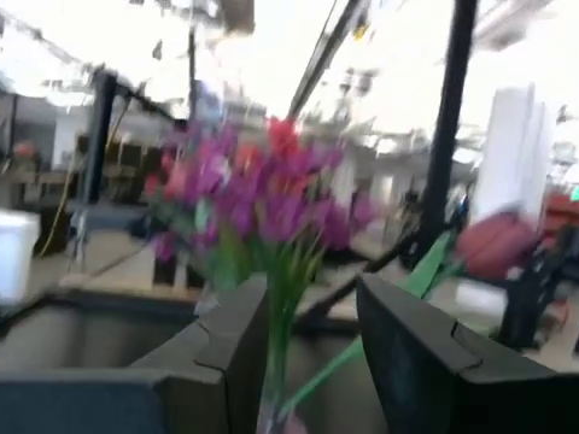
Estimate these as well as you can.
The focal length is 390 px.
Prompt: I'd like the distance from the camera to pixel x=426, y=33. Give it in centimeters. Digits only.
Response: 373.1

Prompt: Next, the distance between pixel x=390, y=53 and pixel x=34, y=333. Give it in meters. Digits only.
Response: 3.931

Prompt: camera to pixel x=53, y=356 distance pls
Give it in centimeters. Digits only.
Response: 54.2

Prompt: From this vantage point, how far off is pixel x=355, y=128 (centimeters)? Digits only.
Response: 401.2

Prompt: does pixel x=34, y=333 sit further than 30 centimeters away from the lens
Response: Yes

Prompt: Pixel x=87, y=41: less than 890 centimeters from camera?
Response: Yes

